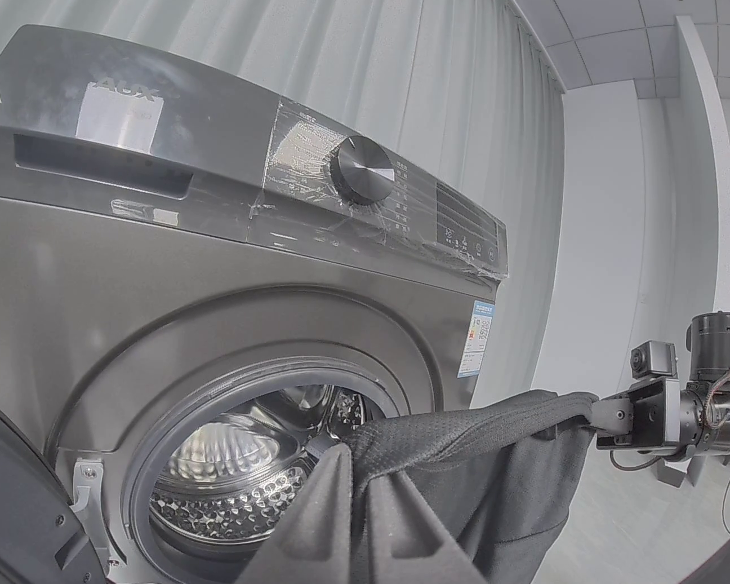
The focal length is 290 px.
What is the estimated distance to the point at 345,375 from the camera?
27.8 cm

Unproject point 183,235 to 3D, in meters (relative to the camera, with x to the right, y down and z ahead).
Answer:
(-0.119, -0.038, 0.171)

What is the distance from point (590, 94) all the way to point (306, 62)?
9.279 ft

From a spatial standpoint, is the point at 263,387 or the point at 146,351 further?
the point at 263,387

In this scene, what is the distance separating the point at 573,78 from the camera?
2049mm

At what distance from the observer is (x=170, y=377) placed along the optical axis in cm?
18.6

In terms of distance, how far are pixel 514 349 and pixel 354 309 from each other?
1897 mm

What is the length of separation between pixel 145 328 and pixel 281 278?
0.344ft

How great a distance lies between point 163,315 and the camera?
172 millimetres

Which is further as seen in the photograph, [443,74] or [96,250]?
[443,74]

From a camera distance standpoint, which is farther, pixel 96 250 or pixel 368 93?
pixel 368 93

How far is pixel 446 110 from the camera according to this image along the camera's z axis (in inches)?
43.50

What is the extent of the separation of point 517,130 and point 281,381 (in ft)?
6.390

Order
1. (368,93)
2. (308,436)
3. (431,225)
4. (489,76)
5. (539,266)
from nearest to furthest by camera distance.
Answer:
(431,225)
(308,436)
(368,93)
(489,76)
(539,266)

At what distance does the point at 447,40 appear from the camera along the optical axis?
1084 mm

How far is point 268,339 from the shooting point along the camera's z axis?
23.2 centimetres

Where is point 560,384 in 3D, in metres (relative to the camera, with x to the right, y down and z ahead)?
(1.566, 0.731, 2.037)

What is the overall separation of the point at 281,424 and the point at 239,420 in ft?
0.323

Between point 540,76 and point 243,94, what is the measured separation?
8.969 ft

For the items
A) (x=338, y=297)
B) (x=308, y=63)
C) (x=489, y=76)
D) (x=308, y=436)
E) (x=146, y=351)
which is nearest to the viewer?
(x=146, y=351)

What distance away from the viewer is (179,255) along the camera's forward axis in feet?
0.564

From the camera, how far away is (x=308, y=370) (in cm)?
25.1

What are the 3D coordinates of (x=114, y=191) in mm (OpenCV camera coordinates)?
(-155, -63, 140)
